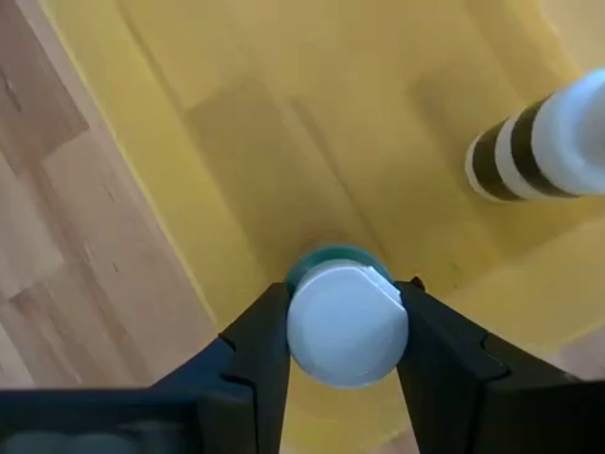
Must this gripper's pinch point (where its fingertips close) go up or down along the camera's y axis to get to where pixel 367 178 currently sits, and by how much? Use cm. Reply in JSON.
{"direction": "up", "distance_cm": 4.1}

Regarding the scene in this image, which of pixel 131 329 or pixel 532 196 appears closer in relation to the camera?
pixel 532 196

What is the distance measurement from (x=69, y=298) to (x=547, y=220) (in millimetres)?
227

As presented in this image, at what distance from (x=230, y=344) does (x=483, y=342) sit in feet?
0.142

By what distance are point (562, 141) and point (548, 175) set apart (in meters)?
0.014

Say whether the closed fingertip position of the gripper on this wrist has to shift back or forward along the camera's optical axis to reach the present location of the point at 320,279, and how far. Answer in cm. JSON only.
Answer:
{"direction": "back", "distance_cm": 2.0}

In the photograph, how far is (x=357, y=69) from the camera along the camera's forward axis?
7.37 inches

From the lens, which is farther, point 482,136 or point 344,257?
point 482,136

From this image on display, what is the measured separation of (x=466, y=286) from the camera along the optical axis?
18.6 centimetres

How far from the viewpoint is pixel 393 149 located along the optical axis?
187mm

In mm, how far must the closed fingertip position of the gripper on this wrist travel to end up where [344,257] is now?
11

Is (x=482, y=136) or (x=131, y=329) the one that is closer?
(x=482, y=136)

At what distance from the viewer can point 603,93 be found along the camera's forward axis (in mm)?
97

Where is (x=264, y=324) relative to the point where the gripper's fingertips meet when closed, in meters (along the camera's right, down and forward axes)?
(-0.019, 0.000, -0.032)

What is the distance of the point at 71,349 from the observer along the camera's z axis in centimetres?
19.8

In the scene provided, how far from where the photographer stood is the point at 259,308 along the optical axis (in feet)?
0.283

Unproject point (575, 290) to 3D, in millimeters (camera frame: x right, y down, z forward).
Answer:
(124, 29, 183)

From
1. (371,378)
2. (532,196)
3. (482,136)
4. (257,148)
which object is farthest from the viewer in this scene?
(257,148)

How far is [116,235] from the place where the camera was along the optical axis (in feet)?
0.641

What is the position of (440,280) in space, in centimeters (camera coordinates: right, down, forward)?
(6.3, 2.5, 18.6)

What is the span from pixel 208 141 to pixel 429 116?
0.102 meters

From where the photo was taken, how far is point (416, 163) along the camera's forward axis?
186 millimetres

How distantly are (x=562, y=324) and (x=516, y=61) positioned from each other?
0.121m

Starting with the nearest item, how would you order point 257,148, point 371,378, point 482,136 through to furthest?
point 371,378 → point 482,136 → point 257,148

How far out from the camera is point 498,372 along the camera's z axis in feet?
0.197

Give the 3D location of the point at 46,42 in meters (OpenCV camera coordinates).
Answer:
(-0.123, -0.089, 0.196)

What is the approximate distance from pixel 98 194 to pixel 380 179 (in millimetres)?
133
